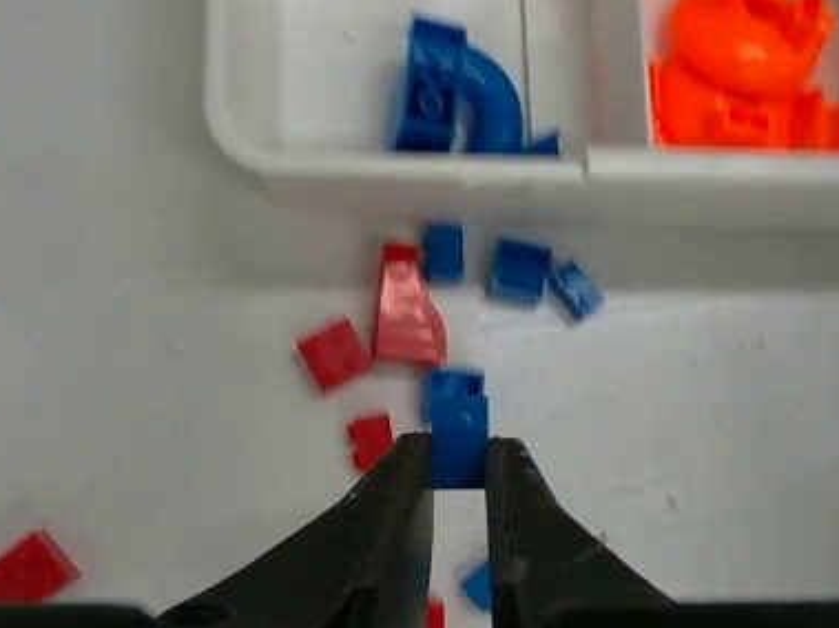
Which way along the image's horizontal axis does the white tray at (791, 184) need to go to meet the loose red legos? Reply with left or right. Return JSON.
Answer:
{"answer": "left"}
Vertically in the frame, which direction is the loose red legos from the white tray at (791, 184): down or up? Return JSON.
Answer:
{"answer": "down"}
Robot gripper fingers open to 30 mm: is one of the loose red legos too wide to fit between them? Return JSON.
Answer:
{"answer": false}
